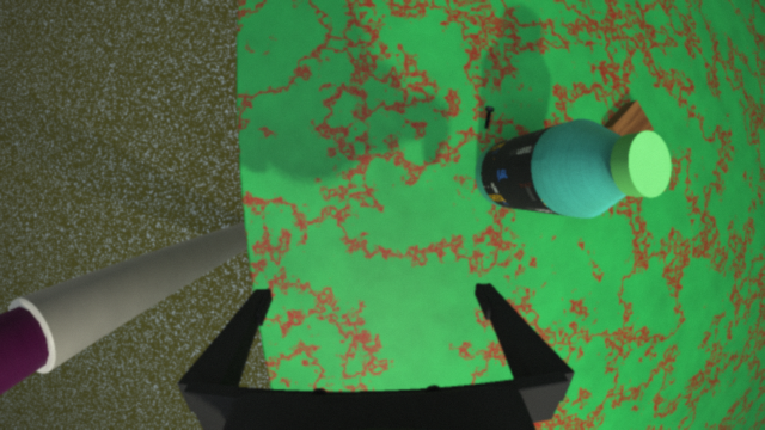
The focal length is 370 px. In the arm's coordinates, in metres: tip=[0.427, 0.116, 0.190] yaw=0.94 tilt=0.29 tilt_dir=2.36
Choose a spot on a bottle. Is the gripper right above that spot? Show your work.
Bottle: pixel (573, 169)
Where the gripper would land: (365, 251)
Error right in the picture ~ 0.100 m
Error up in the picture ~ 0.061 m
Picture right, in the arm's axes = (cos(yaw), sin(yaw)) = (cos(0.94), sin(0.94)) = (0.590, 0.808)
Picture up, in the arm's axes = (-sin(yaw), cos(yaw)) = (-0.808, 0.590)
Move = error right * picture right + error up * picture up = 0.100 * (0.590, 0.808) + 0.061 * (-0.808, 0.590) = (0.010, 0.117) m
Target = tip + move = (0.427, 0.116) + (0.010, 0.117) = (0.437, 0.233) m
Length of the move = sqrt(0.010**2 + 0.117**2) = 0.117 m
Lined up (within 0.02 m)? 0.117 >= 0.02, so no
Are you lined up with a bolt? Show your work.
Bolt: pixel (488, 116)
Where the gripper would land: (365, 251)
Error right in the picture ~ 0.105 m
Error up in the picture ~ 0.112 m
Picture right, in the arm's axes = (cos(yaw), sin(yaw)) = (cos(0.94), sin(0.94)) = (0.590, 0.808)
Picture up, in the arm's axes = (-sin(yaw), cos(yaw)) = (-0.808, 0.590)
Move = error right * picture right + error up * picture up = 0.105 * (0.590, 0.808) + 0.112 * (-0.808, 0.590) = (-0.029, 0.151) m
Target = tip + move = (0.427, 0.116) + (-0.029, 0.151) = (0.398, 0.267) m
Length of the move = sqrt((-0.029)**2 + 0.151**2) = 0.154 m
Lined up (within 0.02 m)? 0.154 >= 0.02, so no
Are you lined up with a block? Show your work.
Block: pixel (629, 120)
Where the gripper would land: (365, 251)
Error right in the picture ~ 0.252 m
Error up in the picture ~ 0.117 m
Picture right, in the arm's axes = (cos(yaw), sin(yaw)) = (cos(0.94), sin(0.94)) = (0.590, 0.808)
Picture up, in the arm's axes = (-sin(yaw), cos(yaw)) = (-0.808, 0.590)
Move = error right * picture right + error up * picture up = 0.252 * (0.590, 0.808) + 0.117 * (-0.808, 0.590) = (0.054, 0.273) m
Target = tip + move = (0.427, 0.116) + (0.054, 0.273) = (0.481, 0.389) m
Length of the move = sqrt(0.054**2 + 0.273**2) = 0.278 m
Lined up (within 0.02 m)? 0.278 >= 0.02, so no
